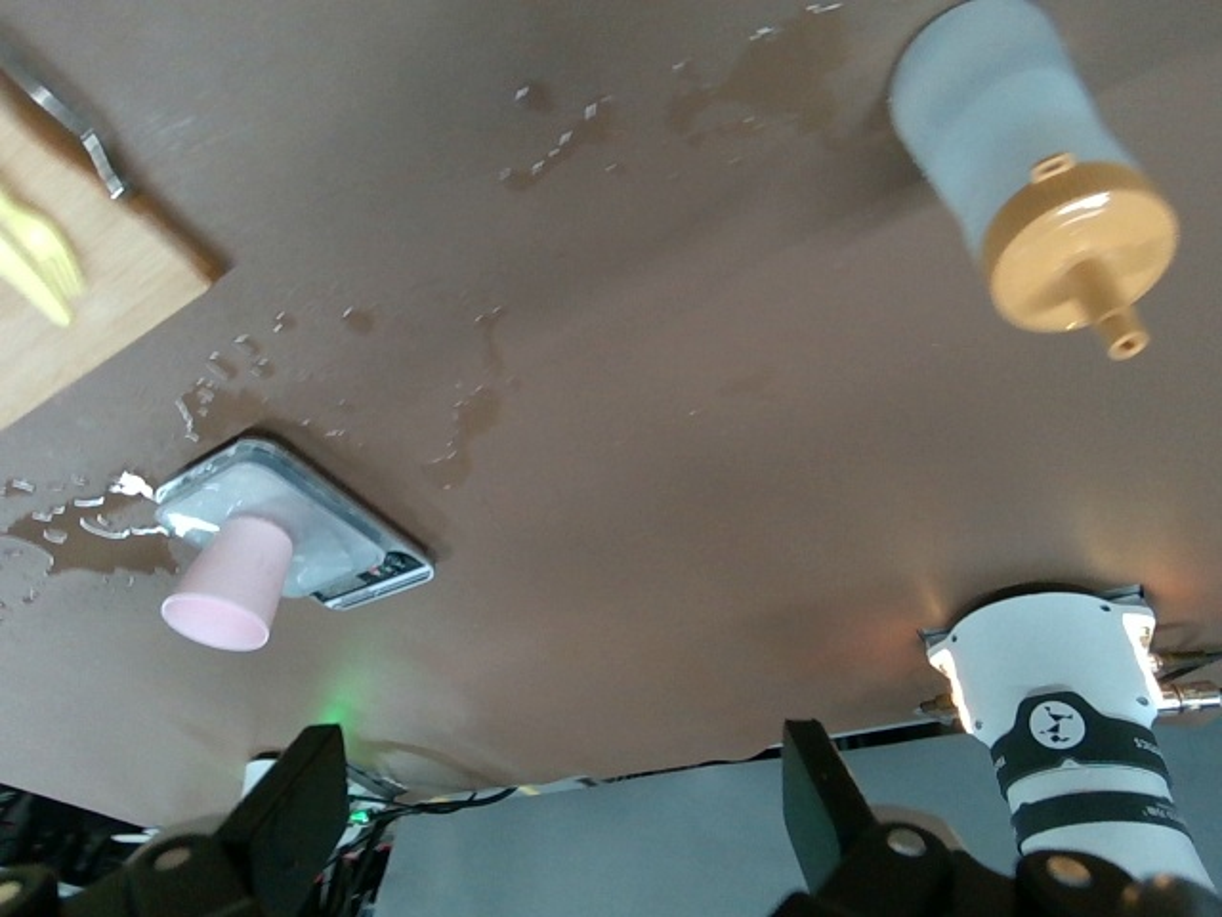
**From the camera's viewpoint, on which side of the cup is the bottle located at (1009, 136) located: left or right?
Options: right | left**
right

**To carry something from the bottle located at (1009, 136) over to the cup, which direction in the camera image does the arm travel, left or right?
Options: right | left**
left

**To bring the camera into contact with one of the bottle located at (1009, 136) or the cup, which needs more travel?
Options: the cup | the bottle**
the cup

